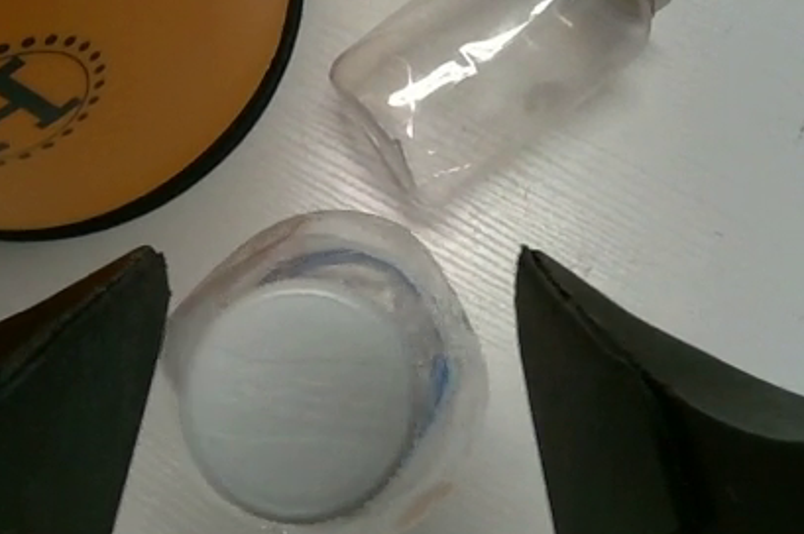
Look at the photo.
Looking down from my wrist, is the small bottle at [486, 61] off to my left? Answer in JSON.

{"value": false}

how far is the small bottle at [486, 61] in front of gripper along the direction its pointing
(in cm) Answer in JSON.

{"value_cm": 13.6}

